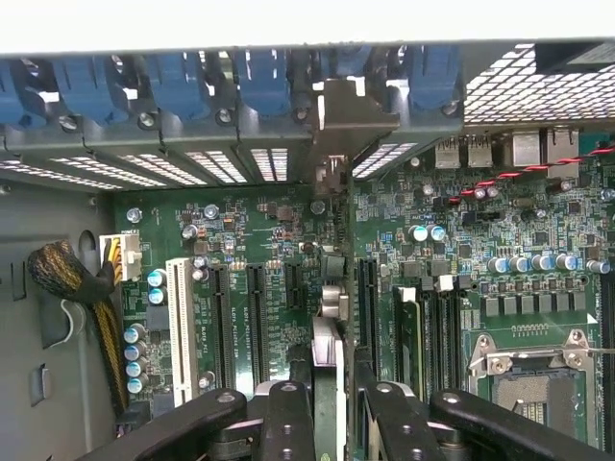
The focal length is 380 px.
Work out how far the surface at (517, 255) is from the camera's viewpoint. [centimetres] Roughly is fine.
Roughly 22cm from the viewpoint.
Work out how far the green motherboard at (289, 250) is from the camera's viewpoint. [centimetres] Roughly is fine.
Roughly 21cm from the viewpoint.
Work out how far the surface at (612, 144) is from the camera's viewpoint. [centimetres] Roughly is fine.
Roughly 21cm from the viewpoint.
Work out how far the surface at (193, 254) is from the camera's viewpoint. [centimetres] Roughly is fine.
Roughly 21cm from the viewpoint.
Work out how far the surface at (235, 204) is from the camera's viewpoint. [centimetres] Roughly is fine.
Roughly 21cm from the viewpoint.
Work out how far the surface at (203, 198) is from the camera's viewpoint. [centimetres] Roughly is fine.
Roughly 21cm from the viewpoint.
